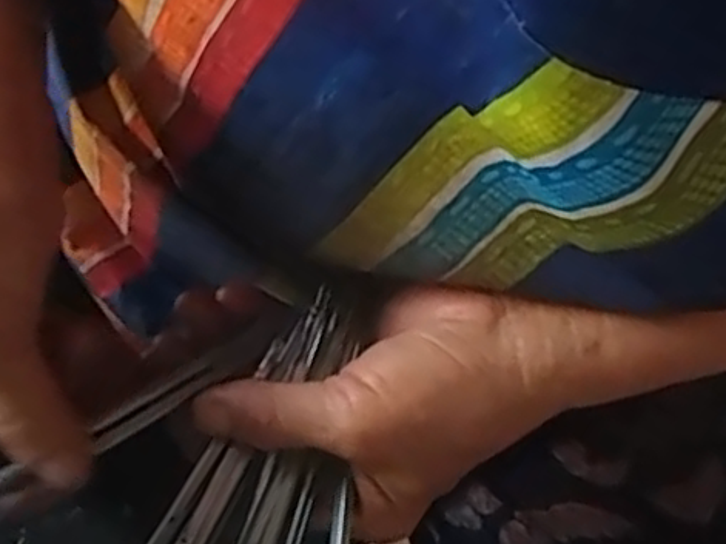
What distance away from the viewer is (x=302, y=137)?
0.28 meters

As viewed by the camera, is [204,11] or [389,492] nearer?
[204,11]

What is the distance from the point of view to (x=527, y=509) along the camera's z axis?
42.6 centimetres

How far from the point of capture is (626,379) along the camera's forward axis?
0.982 feet

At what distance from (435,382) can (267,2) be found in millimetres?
121

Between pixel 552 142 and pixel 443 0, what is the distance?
37 millimetres

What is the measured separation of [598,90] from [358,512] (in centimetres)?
17.9

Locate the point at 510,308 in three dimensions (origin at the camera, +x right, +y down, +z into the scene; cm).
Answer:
(4.6, 1.2, 30.1)

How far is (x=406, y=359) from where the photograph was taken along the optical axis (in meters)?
0.29

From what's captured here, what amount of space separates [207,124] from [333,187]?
0.05 metres

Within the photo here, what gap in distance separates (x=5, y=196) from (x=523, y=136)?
144mm

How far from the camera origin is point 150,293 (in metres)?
0.42

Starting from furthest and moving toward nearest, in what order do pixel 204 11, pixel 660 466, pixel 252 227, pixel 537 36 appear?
pixel 660 466 → pixel 252 227 → pixel 204 11 → pixel 537 36

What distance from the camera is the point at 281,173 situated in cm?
29.2

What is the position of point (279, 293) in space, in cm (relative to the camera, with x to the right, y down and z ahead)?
(-3.2, 0.8, 35.4)

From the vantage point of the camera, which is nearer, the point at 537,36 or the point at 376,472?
the point at 537,36

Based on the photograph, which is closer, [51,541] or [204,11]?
[204,11]

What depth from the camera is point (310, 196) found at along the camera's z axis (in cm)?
29.1

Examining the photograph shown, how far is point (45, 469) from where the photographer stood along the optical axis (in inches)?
10.28

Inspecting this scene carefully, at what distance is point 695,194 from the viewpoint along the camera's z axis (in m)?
0.20

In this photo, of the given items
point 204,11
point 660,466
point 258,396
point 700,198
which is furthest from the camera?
point 660,466

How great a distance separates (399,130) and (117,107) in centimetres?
13.4

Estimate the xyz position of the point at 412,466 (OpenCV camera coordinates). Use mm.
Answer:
(15, 61, 295)
